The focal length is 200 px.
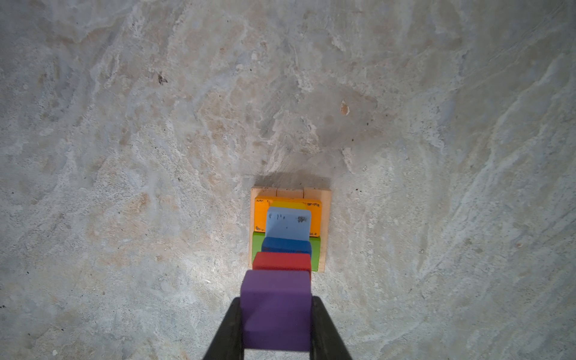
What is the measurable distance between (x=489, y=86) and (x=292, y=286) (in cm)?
22.8

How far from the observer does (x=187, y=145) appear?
7.98 inches

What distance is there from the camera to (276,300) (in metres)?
0.084

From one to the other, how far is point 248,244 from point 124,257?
0.145 m

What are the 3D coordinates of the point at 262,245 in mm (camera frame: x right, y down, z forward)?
(-9, 29, 121)

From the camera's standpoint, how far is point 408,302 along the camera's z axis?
20.7 cm

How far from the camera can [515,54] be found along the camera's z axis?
0.545 ft

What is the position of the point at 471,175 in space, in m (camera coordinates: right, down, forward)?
(0.176, -0.016, 0.183)

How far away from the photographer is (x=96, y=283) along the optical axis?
0.784 feet

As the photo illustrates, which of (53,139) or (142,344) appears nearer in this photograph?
(53,139)

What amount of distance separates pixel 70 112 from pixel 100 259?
0.501ft

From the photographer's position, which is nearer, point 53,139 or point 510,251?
point 510,251

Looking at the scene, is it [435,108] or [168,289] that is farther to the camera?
[168,289]

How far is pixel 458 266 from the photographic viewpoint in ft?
0.647

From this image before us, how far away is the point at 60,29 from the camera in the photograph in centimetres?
19.6

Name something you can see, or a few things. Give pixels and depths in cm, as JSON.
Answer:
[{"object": "purple cube", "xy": [275, 308], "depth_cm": 8.4}, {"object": "blue cube", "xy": [284, 246], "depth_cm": 12.3}]

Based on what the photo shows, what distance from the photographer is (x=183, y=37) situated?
18.7 centimetres

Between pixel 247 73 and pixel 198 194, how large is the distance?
12.1 cm
